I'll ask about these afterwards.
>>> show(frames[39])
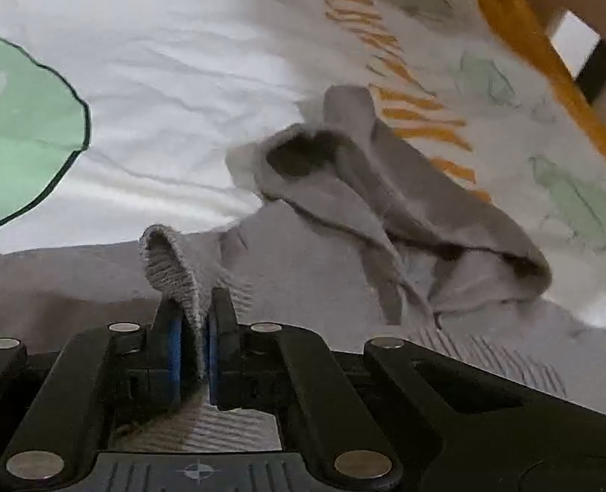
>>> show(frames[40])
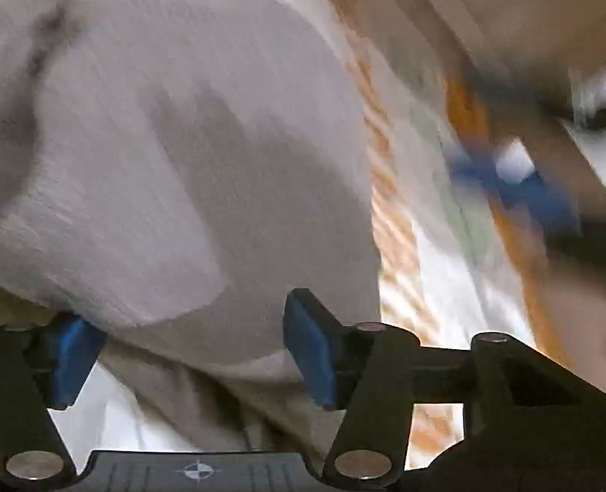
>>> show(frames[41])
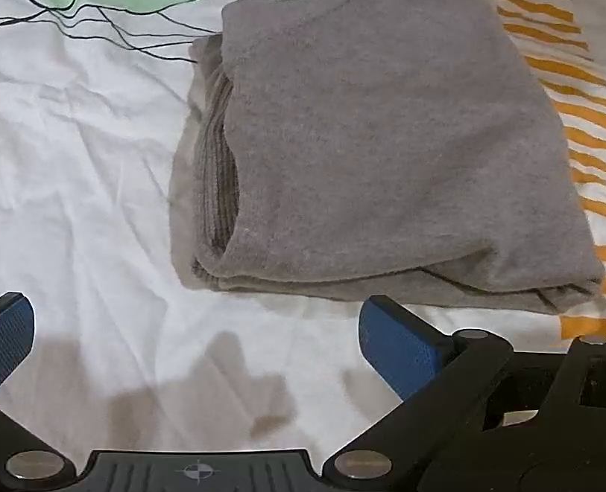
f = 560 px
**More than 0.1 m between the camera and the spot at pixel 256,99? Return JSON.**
{"value": true}

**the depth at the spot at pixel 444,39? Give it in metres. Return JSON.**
{"value_m": 0.32}

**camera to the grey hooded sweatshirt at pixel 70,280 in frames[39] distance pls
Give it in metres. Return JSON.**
{"value_m": 0.23}

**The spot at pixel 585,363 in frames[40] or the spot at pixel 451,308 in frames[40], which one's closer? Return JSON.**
{"value": "spot at pixel 451,308 in frames[40]"}

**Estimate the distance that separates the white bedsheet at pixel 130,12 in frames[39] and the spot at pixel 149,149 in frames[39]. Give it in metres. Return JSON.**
{"value_m": 0.19}

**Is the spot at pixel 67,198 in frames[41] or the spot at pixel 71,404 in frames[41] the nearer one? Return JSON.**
{"value": "spot at pixel 71,404 in frames[41]"}

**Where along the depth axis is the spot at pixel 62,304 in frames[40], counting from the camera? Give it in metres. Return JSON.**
{"value_m": 0.12}

